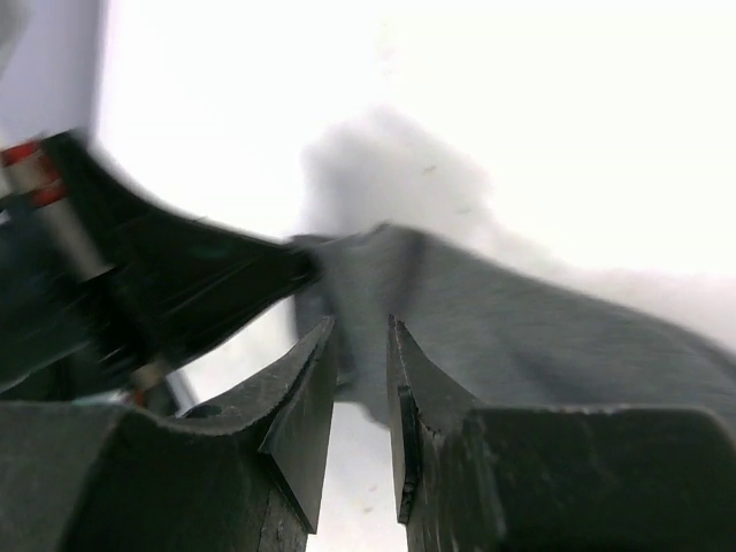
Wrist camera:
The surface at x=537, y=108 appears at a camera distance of 0.159m.
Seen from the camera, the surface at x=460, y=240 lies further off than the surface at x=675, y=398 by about 0.052m.
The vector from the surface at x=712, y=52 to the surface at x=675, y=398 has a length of 0.099m.
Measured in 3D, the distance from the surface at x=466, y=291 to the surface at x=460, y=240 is 0.021m.
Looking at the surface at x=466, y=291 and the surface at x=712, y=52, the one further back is the surface at x=466, y=291.
